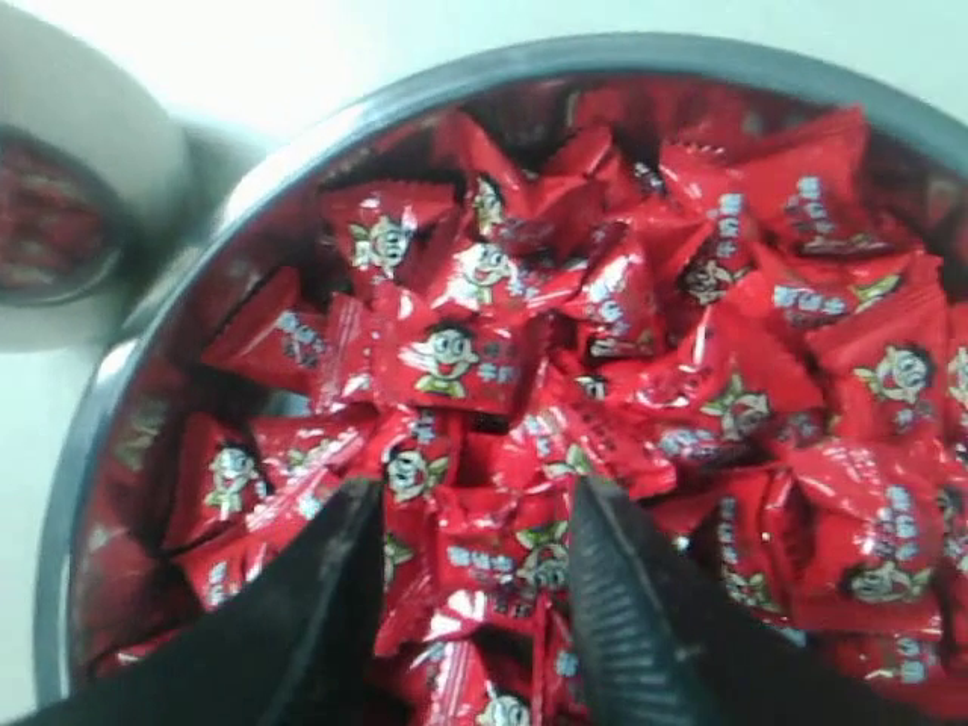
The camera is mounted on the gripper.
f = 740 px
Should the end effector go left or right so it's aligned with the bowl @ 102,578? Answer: left
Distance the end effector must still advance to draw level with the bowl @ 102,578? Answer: 35 millimetres
